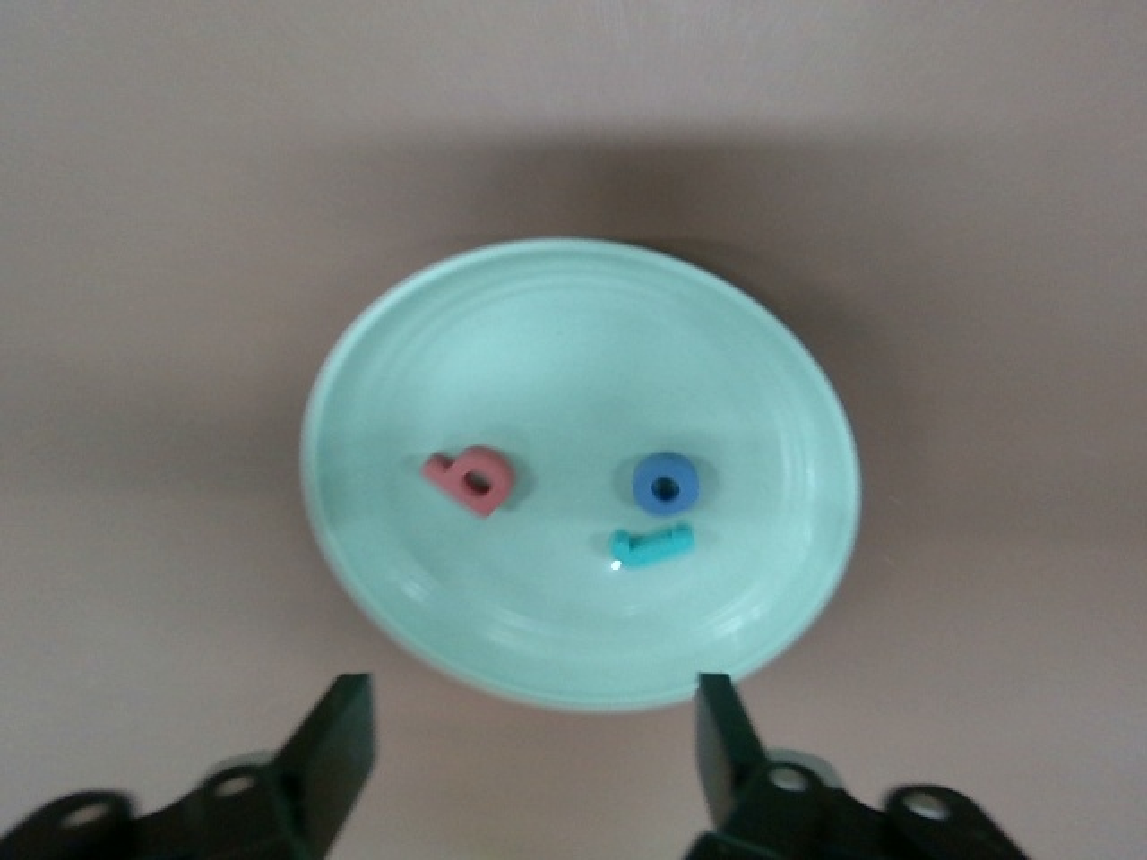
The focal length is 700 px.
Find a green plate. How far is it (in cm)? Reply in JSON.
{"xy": [538, 321], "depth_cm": 24.2}
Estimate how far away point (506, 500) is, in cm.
27.9
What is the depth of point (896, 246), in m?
0.223
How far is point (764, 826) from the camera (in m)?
0.096
